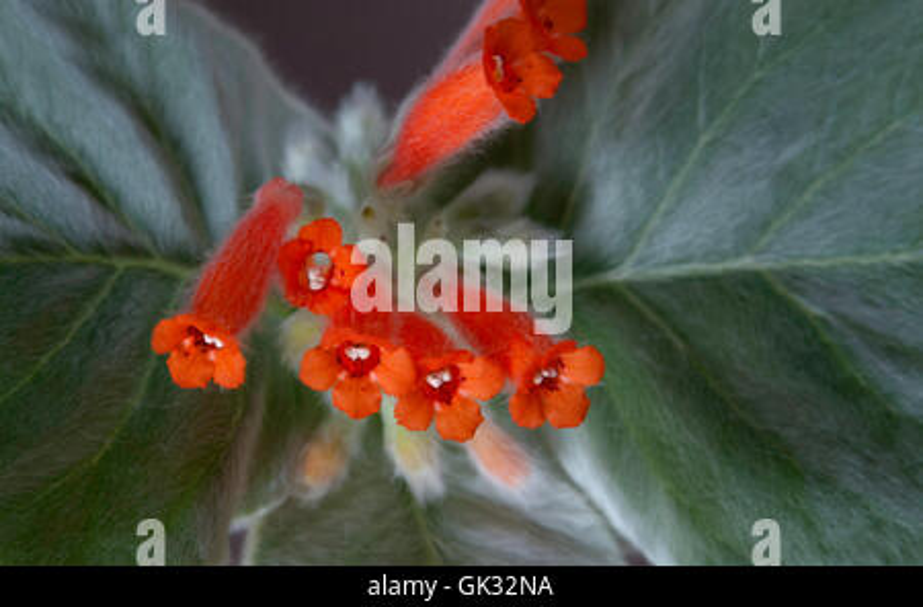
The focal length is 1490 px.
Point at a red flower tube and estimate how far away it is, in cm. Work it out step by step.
Position in the image: (228, 294)
Endpoints: (181, 386), (288, 183)
Apparent size = sqrt((288 - 181)^2 + (386 - 183)^2) = 229 px
True size: about 2.8 cm
Depth = focal length * true size / apparent size = 1490 * 2.8 / 229 = 18.2 cm
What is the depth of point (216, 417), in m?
0.200
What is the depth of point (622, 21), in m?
0.215
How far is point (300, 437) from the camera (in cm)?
21.8
